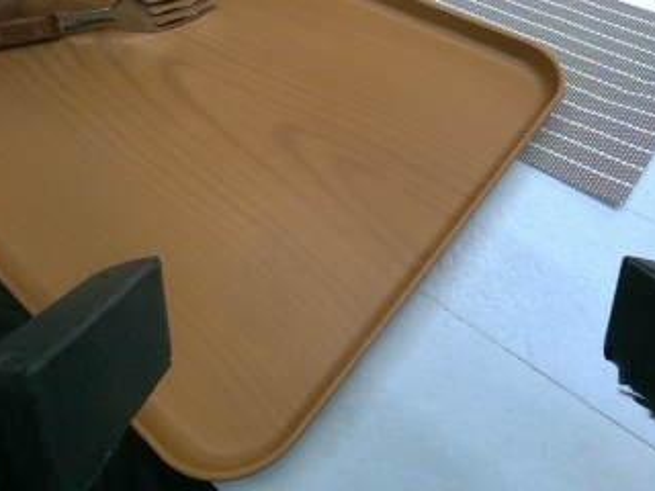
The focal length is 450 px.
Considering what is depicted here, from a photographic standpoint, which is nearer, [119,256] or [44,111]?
[119,256]

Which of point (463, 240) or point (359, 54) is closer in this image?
point (463, 240)

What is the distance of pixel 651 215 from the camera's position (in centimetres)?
19.7

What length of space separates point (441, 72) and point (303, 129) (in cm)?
8.5

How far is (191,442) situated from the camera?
16.7 centimetres

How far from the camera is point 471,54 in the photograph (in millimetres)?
254

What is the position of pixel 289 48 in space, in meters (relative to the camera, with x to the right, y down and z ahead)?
(-0.023, -0.121, 0.273)

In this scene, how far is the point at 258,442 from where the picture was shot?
165mm

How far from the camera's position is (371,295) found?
18.9cm

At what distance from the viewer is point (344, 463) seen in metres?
0.163

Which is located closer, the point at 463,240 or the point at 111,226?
the point at 463,240

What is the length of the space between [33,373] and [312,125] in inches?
7.99

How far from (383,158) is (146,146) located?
0.129 metres

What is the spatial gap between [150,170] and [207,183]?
34 mm

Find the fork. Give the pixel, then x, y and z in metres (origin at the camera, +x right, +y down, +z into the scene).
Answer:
(66,25), at (-0.174, -0.147, 0.302)

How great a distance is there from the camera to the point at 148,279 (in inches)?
3.25

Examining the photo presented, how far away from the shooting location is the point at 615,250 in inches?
7.53

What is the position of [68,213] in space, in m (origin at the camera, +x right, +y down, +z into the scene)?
(-0.130, -0.016, 0.228)
